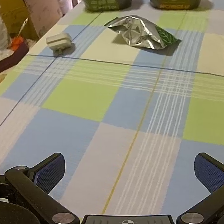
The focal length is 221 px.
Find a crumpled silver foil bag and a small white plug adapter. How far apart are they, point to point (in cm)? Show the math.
Crumpled silver foil bag: at (141, 32), depth: about 51.5 cm
Small white plug adapter: at (59, 42), depth: about 54.2 cm
Offset in the image plane: about 21.2 cm
Depth offset = 54.2 - 51.5 = 2.7 cm
Total distance = sqrt(offset in the image plane^2 + depth offset^2) = sqrt(21.2^2 + 2.7^2) = 21.4 cm
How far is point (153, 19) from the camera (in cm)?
63.5
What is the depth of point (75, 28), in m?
0.67
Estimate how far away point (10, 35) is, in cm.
123.9
